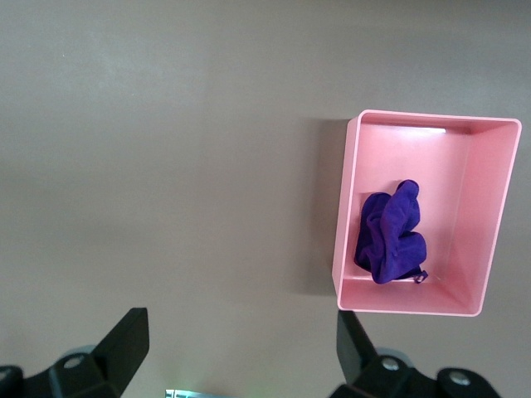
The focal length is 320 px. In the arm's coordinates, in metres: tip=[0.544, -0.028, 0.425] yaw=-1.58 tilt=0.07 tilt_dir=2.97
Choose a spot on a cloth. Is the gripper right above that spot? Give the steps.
Cloth: pixel (390, 250)
Where the gripper would land: (261, 189)
Error right in the picture ≈ 0.212 m
Error up in the picture ≈ -0.092 m
Picture right, in the arm's axes = (cos(yaw), sin(yaw)) = (cos(-1.58), sin(-1.58)) = (-0.009, -1.000)
Picture up, in the arm's axes = (-sin(yaw), cos(yaw)) = (1.000, -0.009)
Move = error right * picture right + error up * picture up = 0.212 * (-0.009, -1.000) + (-0.092) * (1.000, -0.009) = (-0.094, -0.211) m
New position = tip + move = (0.544, -0.028) + (-0.094, -0.211) = (0.450, -0.239) m
Length of the move = sqrt((-0.094)^2 + (-0.211)^2) = 0.231 m
Lined up (within 0.02 m)? 0.231 >= 0.02, so no
